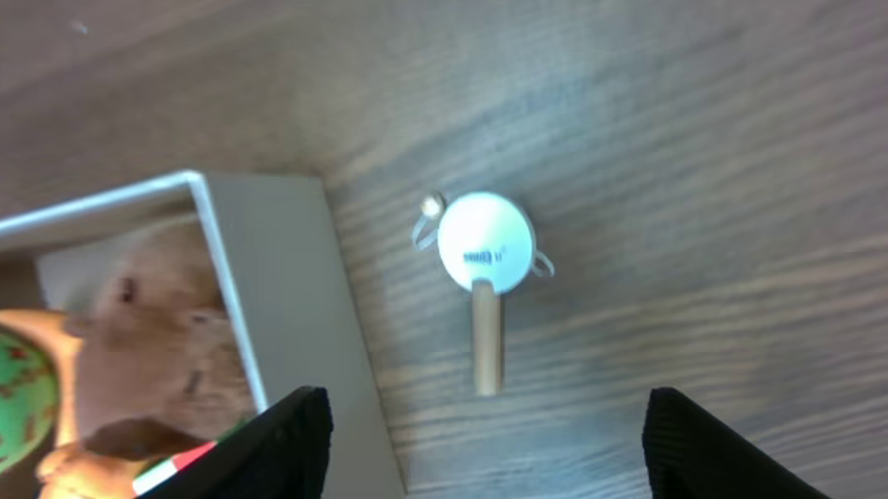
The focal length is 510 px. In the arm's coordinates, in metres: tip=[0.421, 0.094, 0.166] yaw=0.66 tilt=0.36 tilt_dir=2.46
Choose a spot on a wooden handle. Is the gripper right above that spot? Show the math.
Wooden handle: at (488, 321)
Where the gripper would land: (506, 276)
Error right in the picture ≈ -0.009 m
Error up in the picture ≈ -0.023 m
Picture right, in the arm's axes = (cos(yaw), sin(yaw)) = (cos(0.66), sin(0.66)) = (0.790, 0.613)
Picture up, in the arm's axes = (-sin(yaw), cos(yaw)) = (-0.613, 0.790)
Move = error right · picture right + error up · picture up = -0.009 · (0.790, 0.613) + (-0.023) · (-0.613, 0.790) = (0.007, -0.024) m
Goal = tip + move = (0.421, 0.094) + (0.007, -0.024) = (0.428, 0.070) m
Length of the move = √(0.007² + (-0.024)²) = 0.025 m
Lined up (within 0.02 m)? 0.025 ≥ 0.02, so no
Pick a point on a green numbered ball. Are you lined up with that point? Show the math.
Green numbered ball: at (19, 376)
Where the gripper would land: (506, 276)
Error right in the picture ≈ -0.202 m
Error up in the picture ≈ -0.037 m
Picture right, in the arm's axes = (cos(yaw), sin(yaw)) = (cos(0.66), sin(0.66)) = (0.790, 0.613)
Picture up, in the arm's axes = (-sin(yaw), cos(yaw)) = (-0.613, 0.790)
Move = error right · picture right + error up · picture up = -0.202 · (0.790, 0.613) + (-0.037) · (-0.613, 0.790) = (-0.137, -0.153) m
Goal = tip + move = (0.421, 0.094) + (-0.137, -0.153) = (0.284, -0.059) m
Length of the move = √((-0.137)² + (-0.153)²) = 0.205 m
Lined up (within 0.02 m)? 0.205 ≥ 0.02, so no
